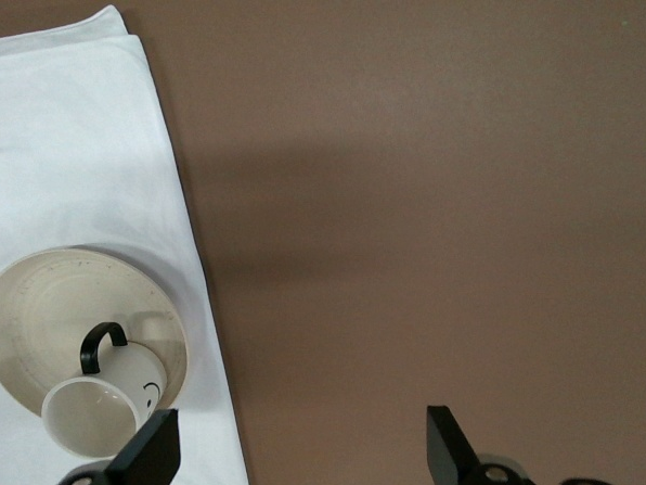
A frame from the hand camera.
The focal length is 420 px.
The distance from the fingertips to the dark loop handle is 0.327m.
